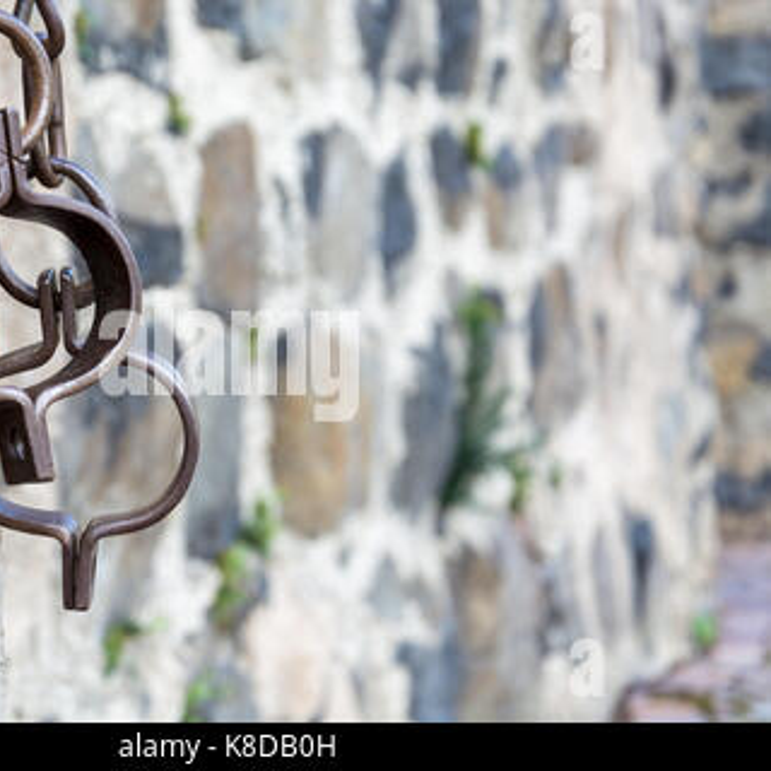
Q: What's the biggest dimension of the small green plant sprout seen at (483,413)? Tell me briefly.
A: Looks like 0.168 metres.
